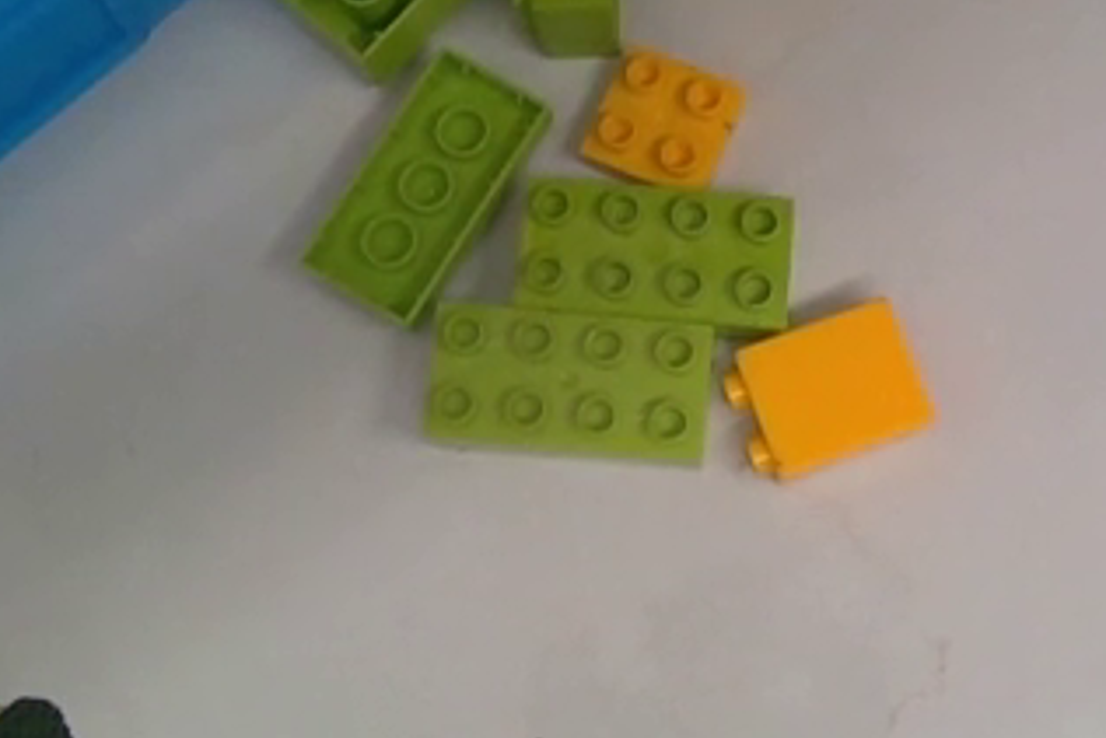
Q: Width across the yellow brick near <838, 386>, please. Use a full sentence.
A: The physical width of the yellow brick near <838, 386> comes out to 3.8 cm.
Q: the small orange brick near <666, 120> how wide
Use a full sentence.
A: The breadth of the small orange brick near <666, 120> is about 3.2 cm.
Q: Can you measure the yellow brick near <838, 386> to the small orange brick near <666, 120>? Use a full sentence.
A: The segment joining the yellow brick near <838, 386> and the small orange brick near <666, 120> has a length of 7.8 cm.
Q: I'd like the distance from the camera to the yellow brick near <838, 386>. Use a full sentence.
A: The range from the camera to the yellow brick near <838, 386> is 31.6 cm.
